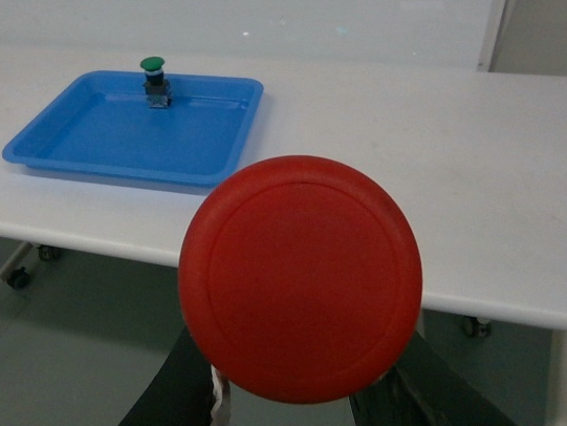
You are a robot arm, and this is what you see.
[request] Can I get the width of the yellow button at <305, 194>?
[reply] I can't see the yellow button here.
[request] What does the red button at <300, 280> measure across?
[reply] 3.7 cm
